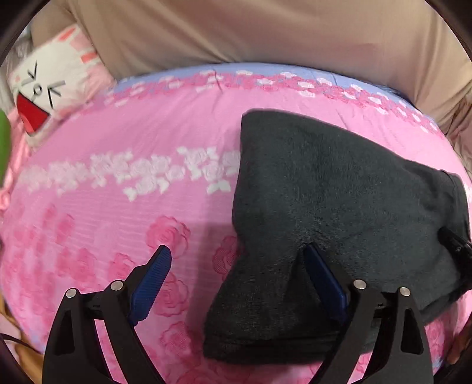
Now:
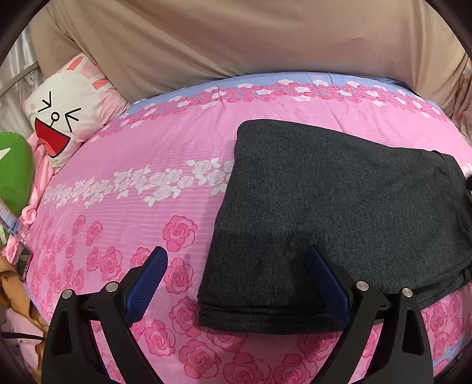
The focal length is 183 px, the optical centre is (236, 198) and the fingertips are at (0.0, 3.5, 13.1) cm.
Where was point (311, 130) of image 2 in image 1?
[327, 127]
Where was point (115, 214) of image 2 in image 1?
[89, 208]
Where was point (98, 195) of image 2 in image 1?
[72, 182]
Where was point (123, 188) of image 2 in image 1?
[100, 175]
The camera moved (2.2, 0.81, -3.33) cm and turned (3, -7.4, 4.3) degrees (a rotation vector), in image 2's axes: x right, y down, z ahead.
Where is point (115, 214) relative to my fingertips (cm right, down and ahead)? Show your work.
In image 1: (89, 208)
Lens distortion: large, but it has little effect on this depth
With the camera's turn undone = (89, 208) rotated by (-3, 7.4, -4.3) degrees = (125, 226)
Disparity in y = 226 - 214 = 12 px
Pixels from centre = 226 - 198 = 28 px
Depth = (focal length · move down - pixels from centre · move ahead) / disparity = (183 · 0.81 - 28 · (-3.33)) / 12 = (148.23 - (-93.24)) / 12 = 241.47 / 12 = 20.1 cm
Right of the camera ≈ -15.9 cm
Down from the camera ≈ 2.2 cm
From the fingertips = (right, down, depth) - fingertips = (-15.9, 2.2, 20.1) - (0.0, 3.5, 13.1) = (-15.9, -1.3, 7.0) cm
Is that point where the fingertips would close? no
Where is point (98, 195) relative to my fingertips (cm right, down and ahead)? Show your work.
In image 1: (72, 182)
Lens distortion: too large to triangulate
Depth by eye ≈ 23.6 cm
Right of the camera ≈ -22.7 cm
Down from the camera ≈ -0.4 cm
From the fingertips = (right, down, depth) - fingertips = (-22.7, -0.4, 23.6) - (0.0, 3.5, 13.1) = (-22.7, -3.9, 10.5) cm
Is that point where the fingertips would close? no
